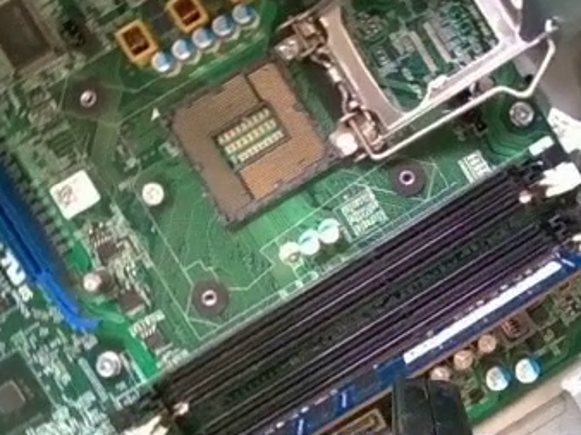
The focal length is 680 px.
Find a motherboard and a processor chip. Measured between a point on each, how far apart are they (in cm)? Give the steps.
Motherboard: pixel (200, 193), depth ≈ 22.1 cm
Processor chip: pixel (246, 133), depth ≈ 22.0 cm
Difference across the image ≈ 2.5 cm
Depth difference = 22.1 - 22.0 = 0.1 cm
Distance = sqrt(difference across the image^2 + depth difference^2) = sqrt(2.5^2 + 0.1^2) = 2.5 cm
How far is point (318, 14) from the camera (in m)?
0.215
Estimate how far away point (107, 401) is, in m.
0.220
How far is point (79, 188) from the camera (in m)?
0.219
